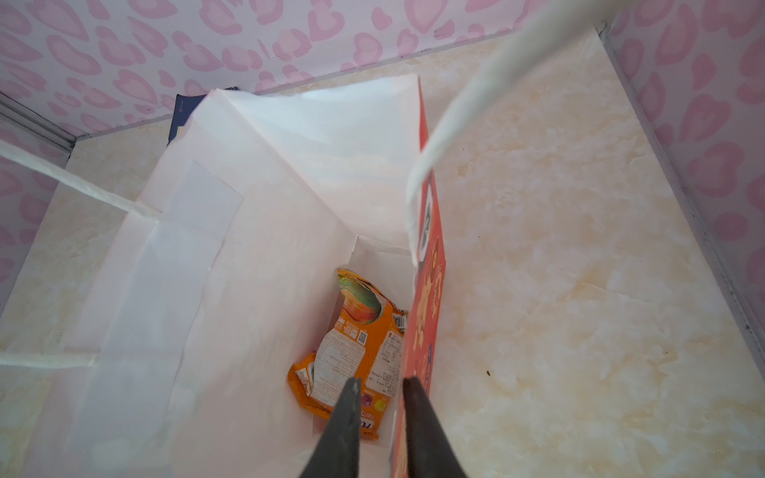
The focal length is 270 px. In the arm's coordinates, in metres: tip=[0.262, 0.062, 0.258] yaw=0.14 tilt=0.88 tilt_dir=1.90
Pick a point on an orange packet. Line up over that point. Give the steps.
Orange packet: pixel (359, 351)
Spot straight below the gripper: (424, 366)
Gap right in the image ≈ -0.061 m
Gap up in the image ≈ 0.016 m
Image right, in the arm's axes = (cos(yaw), sin(yaw)) = (cos(0.14), sin(0.14)) = (0.990, 0.140)
Image up, in the arm's axes = (-sin(yaw), cos(yaw)) = (-0.140, 0.990)
Move = gap right · image right + gap up · image up = -0.061 · (0.990, 0.140) + 0.016 · (-0.140, 0.990) = (-0.063, 0.007) m
New position = tip + move = (0.262, 0.062) + (-0.063, 0.007) = (0.199, 0.069) m
Length of the move = √((-0.063)² + 0.007²) = 0.063 m
Lined up before moving (within 0.02 m)? 0.063 ≥ 0.02, so no
